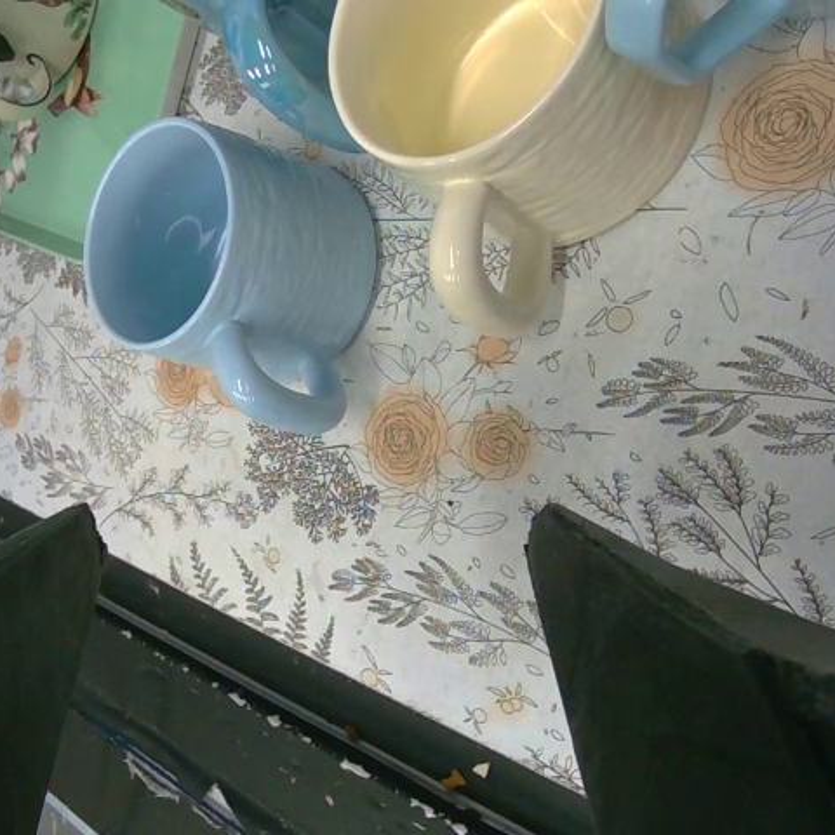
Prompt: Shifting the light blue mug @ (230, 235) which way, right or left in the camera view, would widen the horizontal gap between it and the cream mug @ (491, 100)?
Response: left

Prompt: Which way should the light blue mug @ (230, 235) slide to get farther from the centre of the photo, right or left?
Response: left

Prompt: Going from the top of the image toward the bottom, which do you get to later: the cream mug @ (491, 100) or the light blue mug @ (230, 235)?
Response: the light blue mug

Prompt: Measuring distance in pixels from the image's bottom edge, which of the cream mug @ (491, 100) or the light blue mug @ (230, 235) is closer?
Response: the light blue mug

